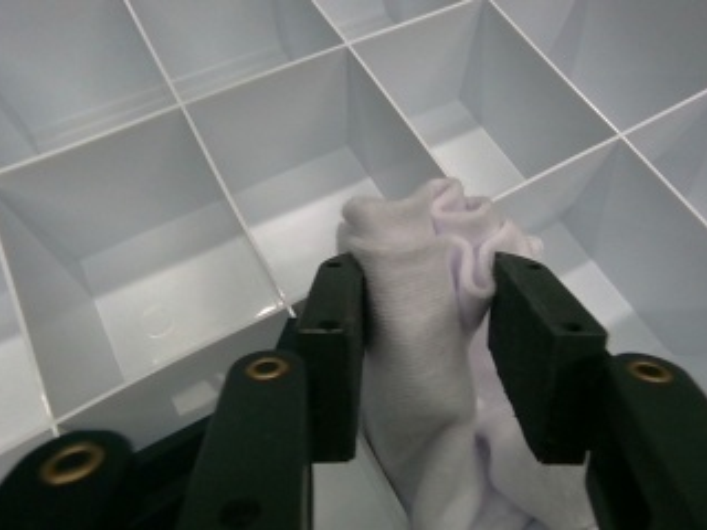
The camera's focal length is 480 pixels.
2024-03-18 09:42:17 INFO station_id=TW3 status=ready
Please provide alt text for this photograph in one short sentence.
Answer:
A black two-jaw gripper grasps a bunched white fabric item above a divided white tray.
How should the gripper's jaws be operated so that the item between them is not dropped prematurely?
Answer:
Keep them closed until placement.
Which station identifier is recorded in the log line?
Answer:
TW3
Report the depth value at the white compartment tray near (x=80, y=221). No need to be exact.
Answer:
24 cm
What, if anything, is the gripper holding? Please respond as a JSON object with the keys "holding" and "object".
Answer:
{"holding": true, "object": "white cloth"}
